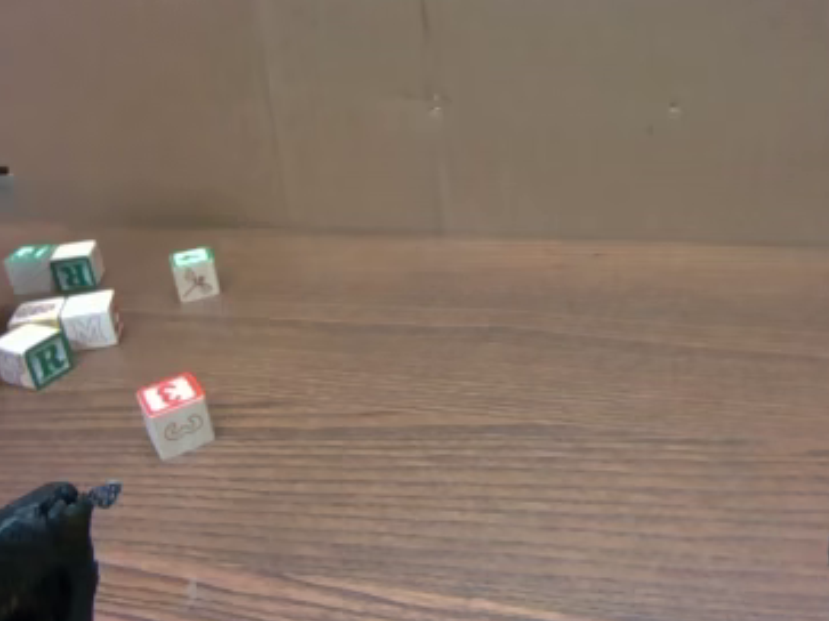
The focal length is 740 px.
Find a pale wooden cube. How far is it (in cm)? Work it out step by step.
Location: (172, 398)
Opposite edges: (165, 382), (188, 451)
Apparent size = √((188 - 165)² + (451 - 382)²) = 73 px
True size ≈ 4.0 cm
Distance from the camera = focal length · true size / apparent size = 740 · 4.0 / 73 = 40.5 cm
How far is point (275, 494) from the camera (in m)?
0.370
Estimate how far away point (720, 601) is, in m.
0.300
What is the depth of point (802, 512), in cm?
34.1
